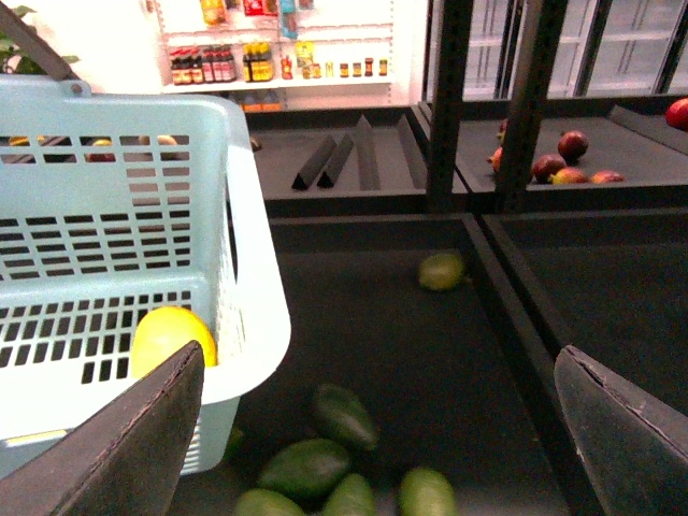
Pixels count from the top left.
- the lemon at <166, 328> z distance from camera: 0.325 m
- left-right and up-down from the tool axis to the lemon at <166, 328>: left by 0.144 m and down by 0.136 m
